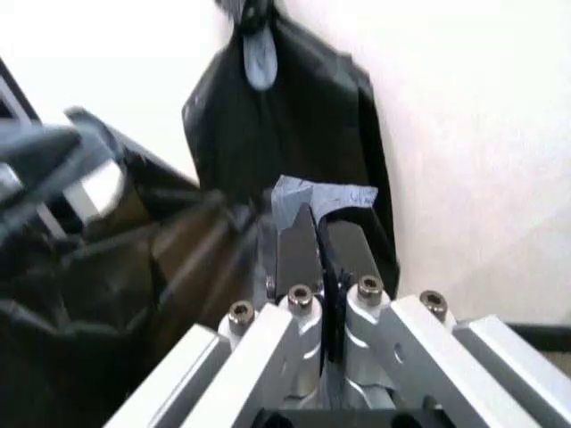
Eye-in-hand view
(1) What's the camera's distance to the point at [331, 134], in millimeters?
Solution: 414 mm.
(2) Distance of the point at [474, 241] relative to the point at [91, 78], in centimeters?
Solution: 75.0 cm.
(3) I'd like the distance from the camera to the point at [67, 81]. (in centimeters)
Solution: 59.0 cm.
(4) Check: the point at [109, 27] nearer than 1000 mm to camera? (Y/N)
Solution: Y.
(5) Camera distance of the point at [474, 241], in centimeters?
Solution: 48.8 cm.
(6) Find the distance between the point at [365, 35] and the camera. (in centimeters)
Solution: 39.3 cm.
